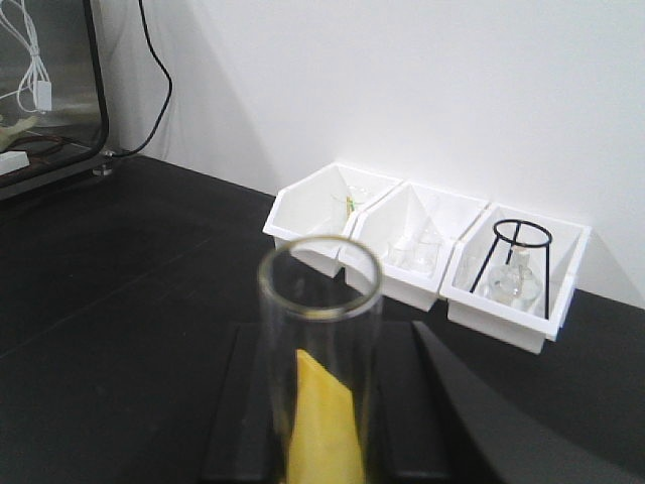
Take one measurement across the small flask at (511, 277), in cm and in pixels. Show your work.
Physical size ≈ 7.2 cm
Endpoints: (499, 265), (533, 299)
Size in the image = √((533 − 499)² + (299 − 265)²) = 48 px
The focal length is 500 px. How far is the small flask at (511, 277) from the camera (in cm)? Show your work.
Depth = focal length × physical size ÷ size in the image = 500 × 7.2 ÷ 48 = 75.0 cm
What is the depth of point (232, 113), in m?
1.10
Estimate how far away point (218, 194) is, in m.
1.12
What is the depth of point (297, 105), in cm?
100.1
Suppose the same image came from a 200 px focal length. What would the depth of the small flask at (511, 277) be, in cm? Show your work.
Depth = focal length × physical size ÷ size in the image = 200 × 7.2 ÷ 48 = 30.0 cm
